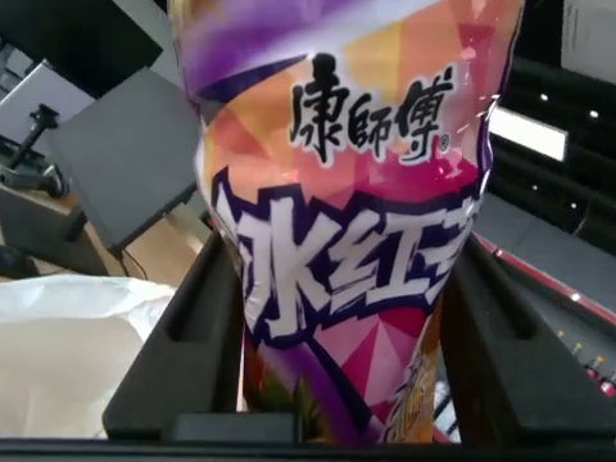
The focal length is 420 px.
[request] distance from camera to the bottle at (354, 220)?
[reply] 67 millimetres
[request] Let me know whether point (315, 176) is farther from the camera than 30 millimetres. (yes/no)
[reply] yes
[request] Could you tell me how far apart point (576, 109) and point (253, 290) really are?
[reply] 3893 millimetres
